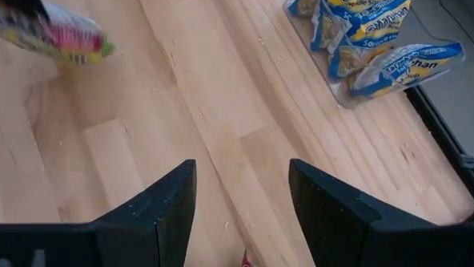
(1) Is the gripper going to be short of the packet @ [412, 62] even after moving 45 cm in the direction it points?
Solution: No
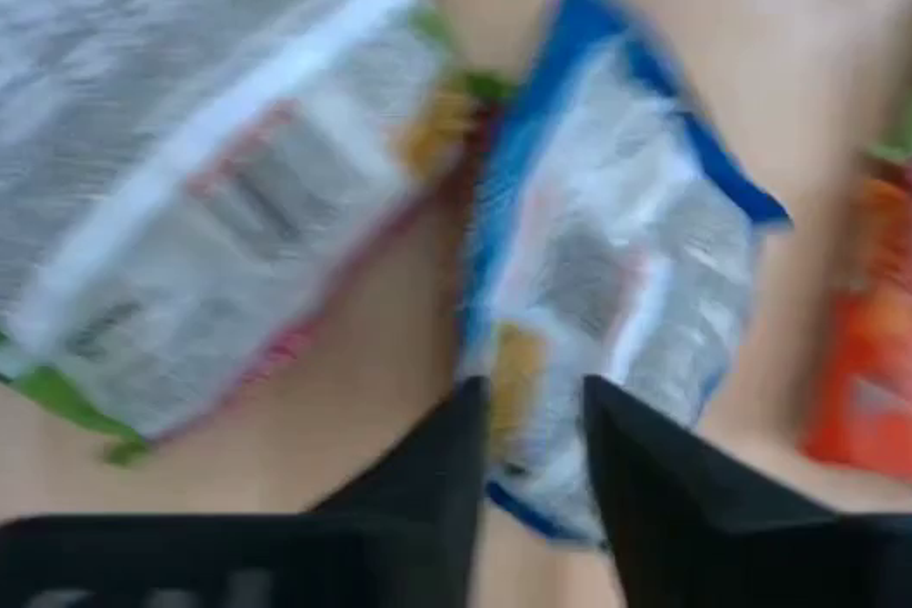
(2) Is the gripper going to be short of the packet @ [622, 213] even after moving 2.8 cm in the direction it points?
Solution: Yes
